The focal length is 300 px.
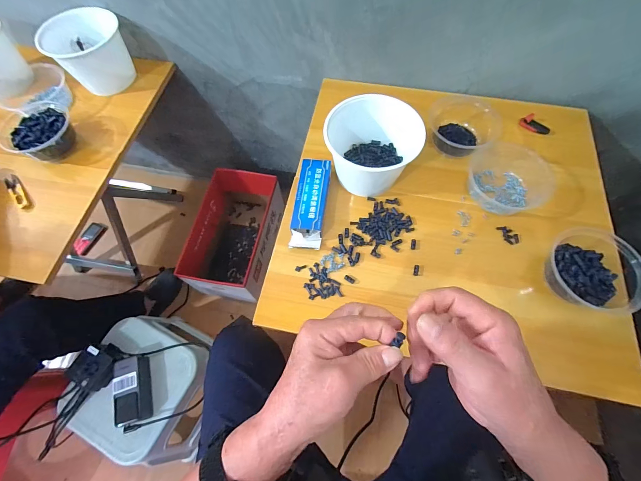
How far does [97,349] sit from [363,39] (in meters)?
0.90

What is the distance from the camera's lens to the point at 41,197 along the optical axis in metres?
0.64

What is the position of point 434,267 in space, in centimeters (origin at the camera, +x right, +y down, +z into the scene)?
(19.8, 4.6, 51.8)

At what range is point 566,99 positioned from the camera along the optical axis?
25.44 inches

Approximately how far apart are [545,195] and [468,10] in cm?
36.5

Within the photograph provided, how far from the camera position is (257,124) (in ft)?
2.92

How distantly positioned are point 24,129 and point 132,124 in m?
0.20

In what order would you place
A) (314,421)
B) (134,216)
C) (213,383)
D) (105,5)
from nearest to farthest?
(314,421) → (213,383) → (105,5) → (134,216)

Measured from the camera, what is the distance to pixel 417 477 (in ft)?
1.42

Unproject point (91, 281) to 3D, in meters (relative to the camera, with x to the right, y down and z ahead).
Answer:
(-0.818, 0.148, 1.069)

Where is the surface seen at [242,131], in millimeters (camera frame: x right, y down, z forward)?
(-247, -344, 947)

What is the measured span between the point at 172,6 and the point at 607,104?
0.96m

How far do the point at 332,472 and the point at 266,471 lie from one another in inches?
11.72

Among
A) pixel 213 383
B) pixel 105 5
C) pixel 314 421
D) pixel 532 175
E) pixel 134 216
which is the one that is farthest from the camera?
pixel 134 216

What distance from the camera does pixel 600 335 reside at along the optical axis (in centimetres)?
47.7

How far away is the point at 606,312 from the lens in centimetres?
46.9

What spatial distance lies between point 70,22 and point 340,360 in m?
0.95

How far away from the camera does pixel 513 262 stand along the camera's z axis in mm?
527

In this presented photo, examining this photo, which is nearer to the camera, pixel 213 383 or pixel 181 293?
pixel 213 383

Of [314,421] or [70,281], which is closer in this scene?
[314,421]

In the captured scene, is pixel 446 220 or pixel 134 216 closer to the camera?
pixel 446 220

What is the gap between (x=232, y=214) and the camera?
112.3 centimetres

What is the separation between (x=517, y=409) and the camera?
205 millimetres
